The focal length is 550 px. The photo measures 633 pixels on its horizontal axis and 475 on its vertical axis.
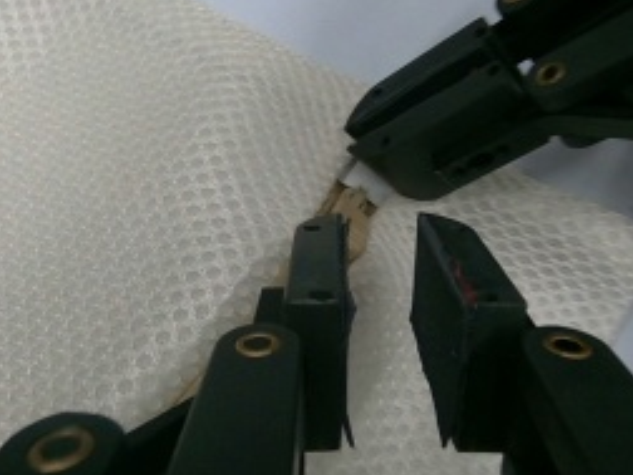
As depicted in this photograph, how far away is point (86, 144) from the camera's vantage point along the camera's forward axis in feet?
0.48

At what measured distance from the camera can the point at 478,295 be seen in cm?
7.3

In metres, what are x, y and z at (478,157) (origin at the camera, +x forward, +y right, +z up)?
(0.128, 0.038, 0.019)

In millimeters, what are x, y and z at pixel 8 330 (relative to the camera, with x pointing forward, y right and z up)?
(126, -71, -21)

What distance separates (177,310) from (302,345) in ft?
0.20

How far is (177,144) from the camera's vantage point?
14.4 cm

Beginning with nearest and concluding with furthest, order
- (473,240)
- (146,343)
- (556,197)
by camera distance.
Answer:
(473,240) → (146,343) → (556,197)

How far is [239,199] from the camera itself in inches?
5.38

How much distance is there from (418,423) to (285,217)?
0.193 ft

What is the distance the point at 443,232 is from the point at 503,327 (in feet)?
0.08

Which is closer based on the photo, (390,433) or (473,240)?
(473,240)

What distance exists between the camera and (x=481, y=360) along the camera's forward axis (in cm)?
7.1

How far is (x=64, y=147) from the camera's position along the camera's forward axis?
5.76 inches

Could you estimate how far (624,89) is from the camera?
104 mm

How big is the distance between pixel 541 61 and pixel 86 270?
11.3cm

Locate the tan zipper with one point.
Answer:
(347,212)

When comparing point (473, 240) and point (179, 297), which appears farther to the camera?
point (179, 297)

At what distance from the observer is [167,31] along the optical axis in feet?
0.55
